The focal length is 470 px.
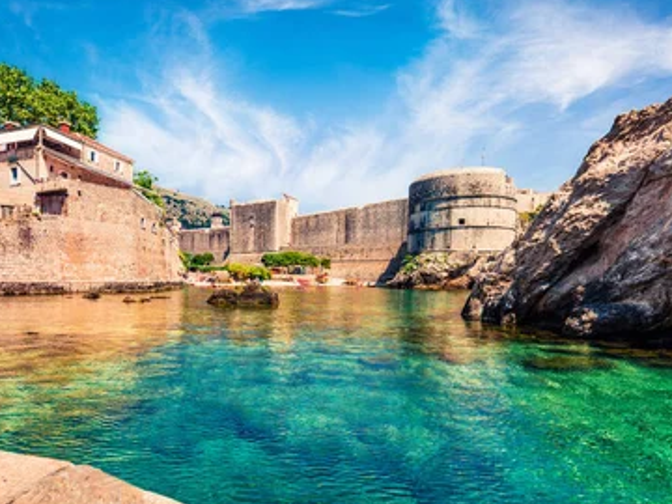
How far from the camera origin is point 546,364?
27.9ft

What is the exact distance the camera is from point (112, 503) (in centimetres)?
182

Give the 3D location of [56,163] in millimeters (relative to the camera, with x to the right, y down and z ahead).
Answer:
(-18303, -5821, 28860)

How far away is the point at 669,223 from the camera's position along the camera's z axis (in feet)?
34.2

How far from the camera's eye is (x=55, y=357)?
737 cm

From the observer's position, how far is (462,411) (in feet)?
19.1

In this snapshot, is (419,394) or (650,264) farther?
(650,264)

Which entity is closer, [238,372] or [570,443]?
[570,443]

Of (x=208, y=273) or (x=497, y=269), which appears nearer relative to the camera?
(x=497, y=269)

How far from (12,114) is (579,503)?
4270 centimetres

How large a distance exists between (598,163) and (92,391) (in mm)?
13656

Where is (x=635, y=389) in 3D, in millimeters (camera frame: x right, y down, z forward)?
(3965, 1890, 6991)

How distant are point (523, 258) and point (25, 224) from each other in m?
22.8

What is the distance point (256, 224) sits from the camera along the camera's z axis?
60.1 m

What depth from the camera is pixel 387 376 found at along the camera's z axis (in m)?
7.49

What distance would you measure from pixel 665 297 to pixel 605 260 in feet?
5.53

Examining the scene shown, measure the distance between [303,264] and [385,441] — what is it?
1911 inches

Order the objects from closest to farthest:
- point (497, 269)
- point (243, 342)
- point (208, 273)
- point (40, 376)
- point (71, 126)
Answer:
1. point (40, 376)
2. point (243, 342)
3. point (497, 269)
4. point (71, 126)
5. point (208, 273)

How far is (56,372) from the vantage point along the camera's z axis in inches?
252

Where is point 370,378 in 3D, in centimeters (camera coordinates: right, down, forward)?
(48, 195, 731)

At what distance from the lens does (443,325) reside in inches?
575

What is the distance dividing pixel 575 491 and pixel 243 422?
3.05 m

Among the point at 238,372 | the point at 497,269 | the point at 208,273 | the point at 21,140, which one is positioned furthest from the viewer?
the point at 208,273
